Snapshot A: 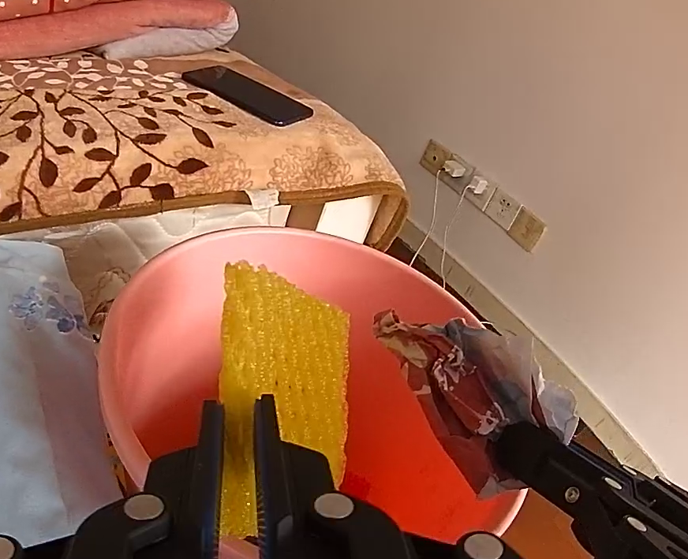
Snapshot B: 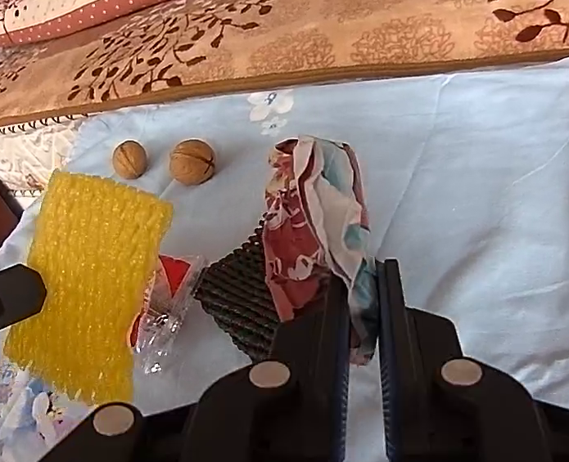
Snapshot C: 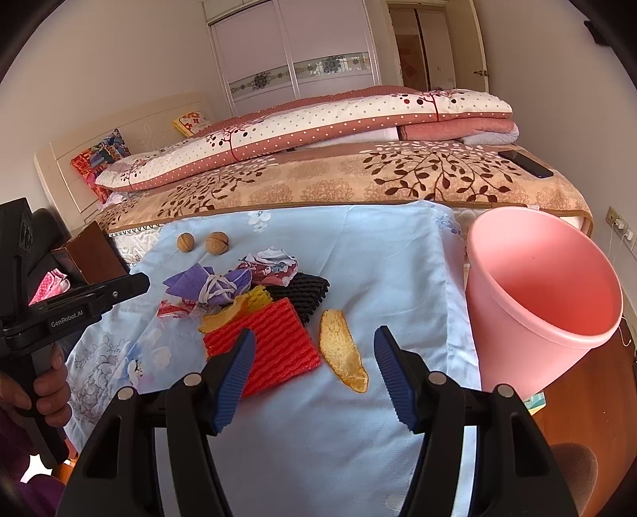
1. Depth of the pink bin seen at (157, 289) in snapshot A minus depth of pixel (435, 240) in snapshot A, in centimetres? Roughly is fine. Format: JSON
{"answer_cm": -120}
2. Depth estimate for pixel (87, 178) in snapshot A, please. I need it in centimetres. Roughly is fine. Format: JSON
{"answer_cm": 34}
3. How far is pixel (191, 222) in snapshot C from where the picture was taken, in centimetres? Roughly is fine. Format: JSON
{"answer_cm": 44}
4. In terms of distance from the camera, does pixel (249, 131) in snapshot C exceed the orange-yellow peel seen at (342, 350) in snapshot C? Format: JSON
{"answer": true}
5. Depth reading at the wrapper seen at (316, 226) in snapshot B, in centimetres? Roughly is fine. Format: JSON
{"answer_cm": 13}
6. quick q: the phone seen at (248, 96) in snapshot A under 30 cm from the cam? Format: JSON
{"answer": false}
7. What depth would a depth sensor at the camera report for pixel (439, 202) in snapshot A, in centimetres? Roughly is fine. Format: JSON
{"answer_cm": 140}
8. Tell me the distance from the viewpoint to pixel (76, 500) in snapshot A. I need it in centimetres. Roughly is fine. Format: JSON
{"answer_cm": 15}
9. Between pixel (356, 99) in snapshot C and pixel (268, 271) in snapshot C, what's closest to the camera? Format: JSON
{"answer": "pixel (268, 271) in snapshot C"}
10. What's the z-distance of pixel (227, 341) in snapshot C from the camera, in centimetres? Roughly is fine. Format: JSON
{"answer_cm": 18}
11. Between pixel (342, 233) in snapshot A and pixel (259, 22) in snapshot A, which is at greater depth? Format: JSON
{"answer": "pixel (259, 22) in snapshot A"}
